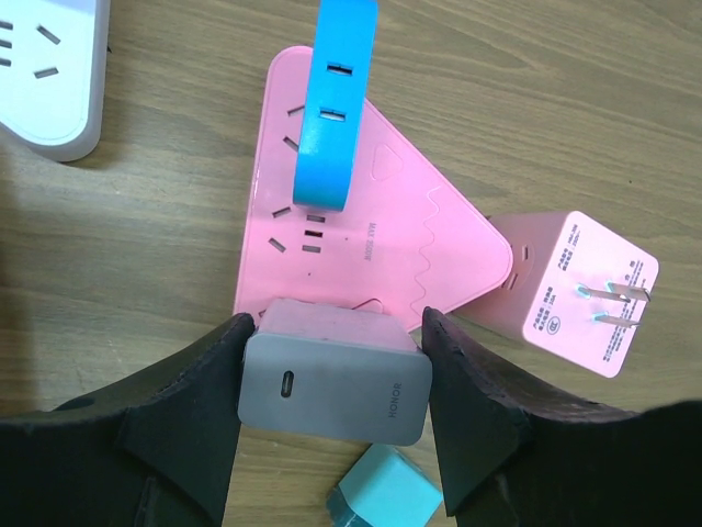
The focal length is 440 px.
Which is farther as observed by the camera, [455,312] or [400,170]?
[455,312]

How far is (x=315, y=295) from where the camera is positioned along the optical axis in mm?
180

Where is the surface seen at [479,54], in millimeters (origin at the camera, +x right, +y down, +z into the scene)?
(68, -114, 231)

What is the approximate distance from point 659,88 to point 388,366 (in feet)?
0.860

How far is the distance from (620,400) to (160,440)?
279mm

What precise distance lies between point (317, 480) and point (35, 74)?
0.216 m

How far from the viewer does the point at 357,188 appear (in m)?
0.177

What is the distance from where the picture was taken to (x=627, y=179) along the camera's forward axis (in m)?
0.259

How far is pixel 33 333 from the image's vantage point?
7.42 inches

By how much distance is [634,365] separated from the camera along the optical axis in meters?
0.268

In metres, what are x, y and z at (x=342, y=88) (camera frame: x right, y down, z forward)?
(-0.003, -0.050, 0.122)

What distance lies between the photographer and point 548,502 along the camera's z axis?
0.059m

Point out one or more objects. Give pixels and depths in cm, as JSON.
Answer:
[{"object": "blue adapter", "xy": [335, 110], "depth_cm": 12.3}, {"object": "grey charger", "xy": [335, 384], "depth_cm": 11.9}, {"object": "pink triangular socket block", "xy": [373, 242], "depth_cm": 18.0}]

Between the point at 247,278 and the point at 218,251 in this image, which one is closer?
the point at 247,278

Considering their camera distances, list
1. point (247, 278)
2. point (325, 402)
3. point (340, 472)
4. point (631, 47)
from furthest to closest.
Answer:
point (631, 47)
point (340, 472)
point (247, 278)
point (325, 402)

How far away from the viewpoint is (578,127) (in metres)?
0.248

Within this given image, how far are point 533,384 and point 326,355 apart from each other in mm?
55

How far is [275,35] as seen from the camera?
205 millimetres
